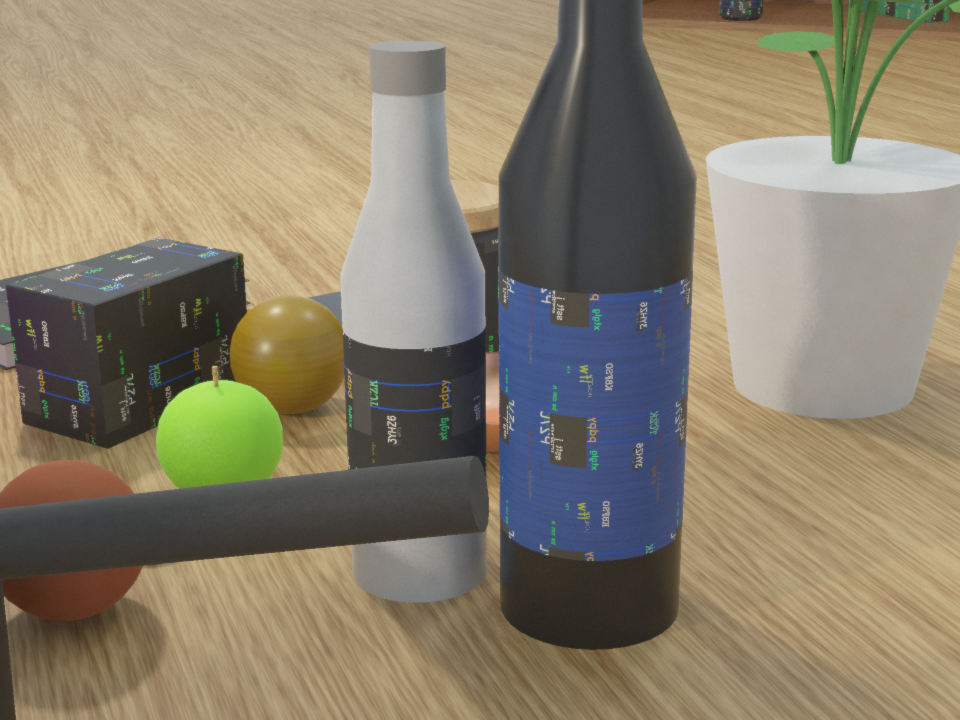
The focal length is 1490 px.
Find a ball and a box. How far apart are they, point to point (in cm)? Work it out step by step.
Ball: at (289, 353), depth ~ 80.4 cm
Box: at (123, 336), depth ~ 79.1 cm
Difference in the image plane ~ 8.7 cm
Depth difference = 80.4 - 79.1 = 1.3 cm
Straight-line distance = sqrt(difference in the image plane**2 + depth difference**2) = sqrt(8.7**2 + 1.3**2) = 8.8 cm
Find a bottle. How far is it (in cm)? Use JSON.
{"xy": [413, 321], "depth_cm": 59.5}
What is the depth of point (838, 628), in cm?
61.5
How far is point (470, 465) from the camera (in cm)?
41.7
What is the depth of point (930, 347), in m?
0.940
